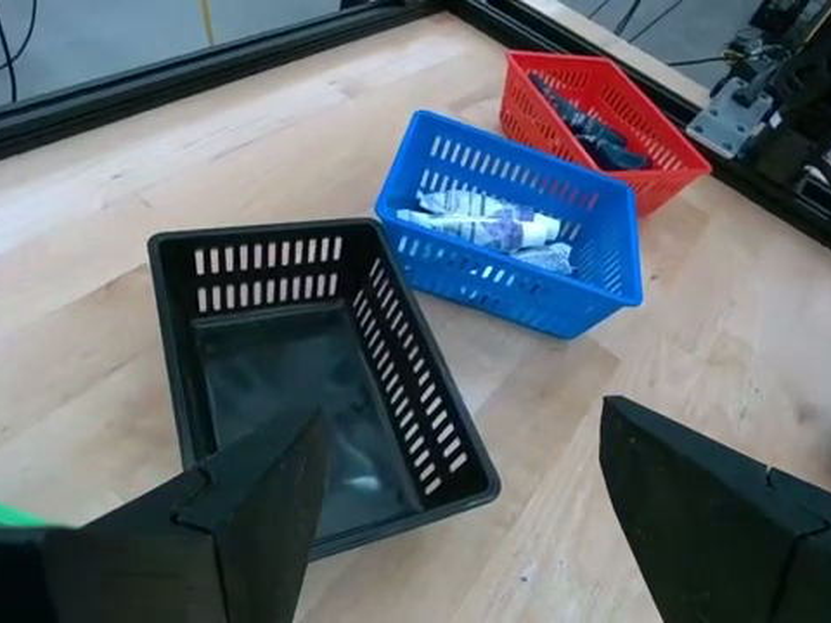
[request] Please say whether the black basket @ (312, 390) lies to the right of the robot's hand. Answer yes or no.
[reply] No.
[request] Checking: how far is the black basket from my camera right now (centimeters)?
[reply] Roughly 28.2 centimeters.
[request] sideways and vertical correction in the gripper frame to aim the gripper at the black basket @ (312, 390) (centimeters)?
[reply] Left by 5.9 centimeters and down by 7.5 centimeters.
